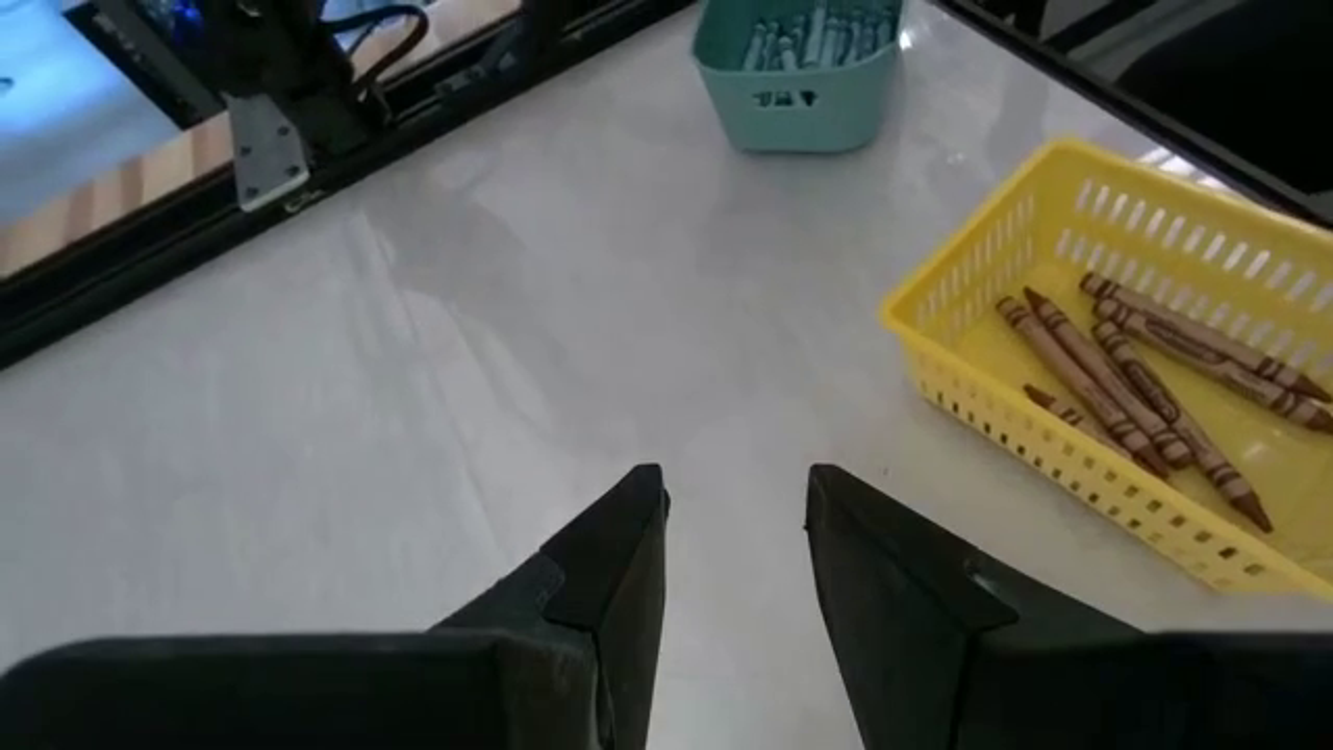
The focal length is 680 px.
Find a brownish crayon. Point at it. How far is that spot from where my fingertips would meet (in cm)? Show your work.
Where the fingertips would meet: pixel (735, 498), depth ≈ 11.0 cm
Brownish crayon: pixel (1223, 478), depth ≈ 22.7 cm
Ahead = object depth − fingertip depth = 22.7 − 11.0 = 11.7 cm
Right of the fingertips ≈ 17.7 cm
Down from the fingertips ≈ 1.4 cm
Distance = √(ahead² + right² + down²) = √(11.7² + 17.7² + 1.4²) = 21.3 cm
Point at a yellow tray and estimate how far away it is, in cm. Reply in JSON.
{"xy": [1086, 215], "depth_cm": 27.3}
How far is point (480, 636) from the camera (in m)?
0.037
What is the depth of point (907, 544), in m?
0.077
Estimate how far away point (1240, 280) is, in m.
0.242
